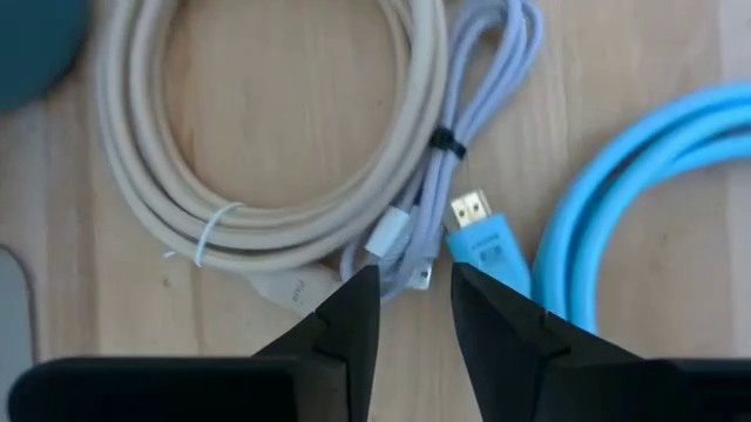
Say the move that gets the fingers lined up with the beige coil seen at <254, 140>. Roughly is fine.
Go 58 mm to the left and 31 mm up.
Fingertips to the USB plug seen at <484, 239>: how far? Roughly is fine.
Looks like 25 mm.
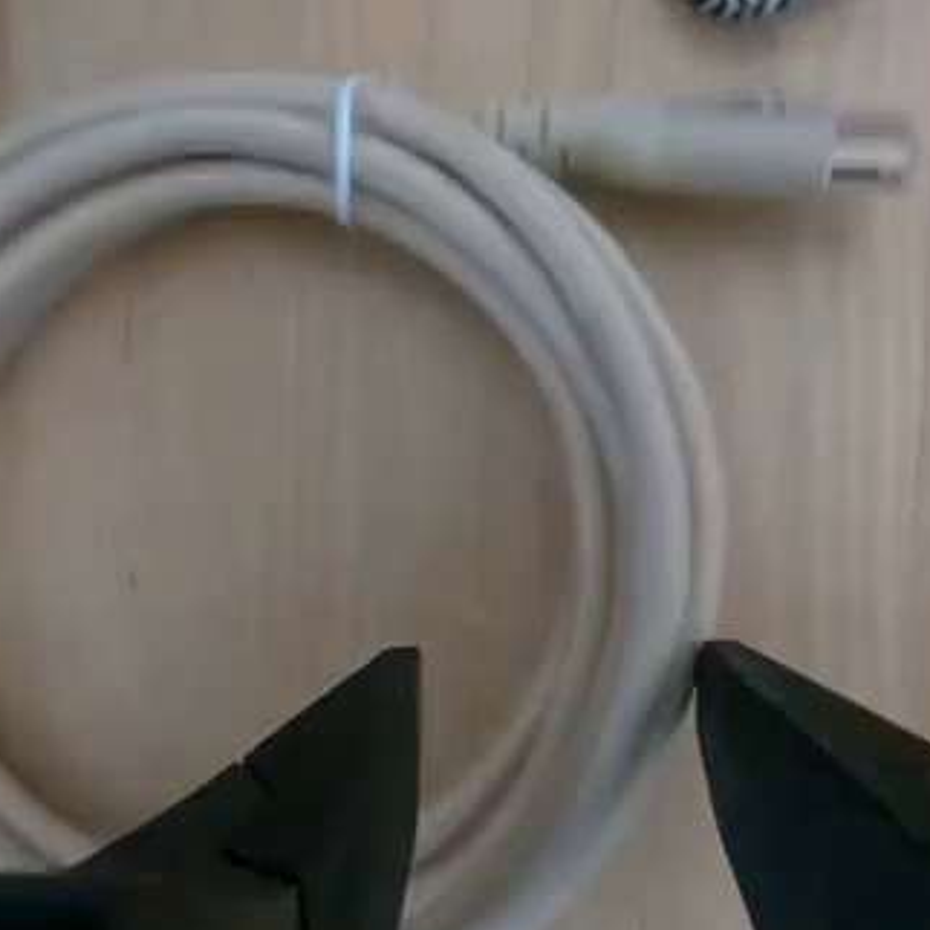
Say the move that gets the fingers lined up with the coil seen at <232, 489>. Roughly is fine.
Go 46 mm to the left and 11 mm up.
